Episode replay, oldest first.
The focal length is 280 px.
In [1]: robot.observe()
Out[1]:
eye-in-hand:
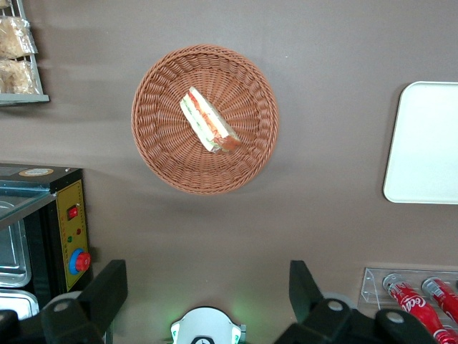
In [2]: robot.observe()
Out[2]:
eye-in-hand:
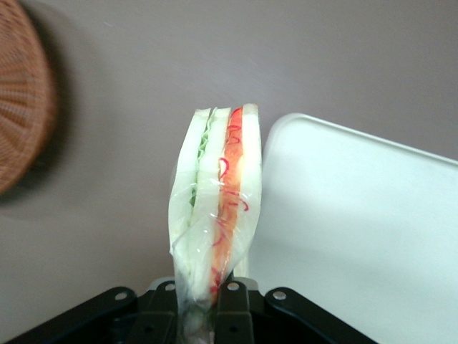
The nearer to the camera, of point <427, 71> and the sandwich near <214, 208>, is the sandwich near <214, 208>.
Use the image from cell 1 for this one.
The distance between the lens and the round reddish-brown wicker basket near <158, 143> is 601 mm.
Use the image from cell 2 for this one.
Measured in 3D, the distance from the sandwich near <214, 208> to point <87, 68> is 324 mm.
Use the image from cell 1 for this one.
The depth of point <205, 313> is 712 mm.
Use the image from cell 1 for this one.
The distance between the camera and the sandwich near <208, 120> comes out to 503 mm.
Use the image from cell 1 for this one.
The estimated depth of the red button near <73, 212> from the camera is 614 mm.
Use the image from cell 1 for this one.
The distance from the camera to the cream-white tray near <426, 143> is 602 mm.
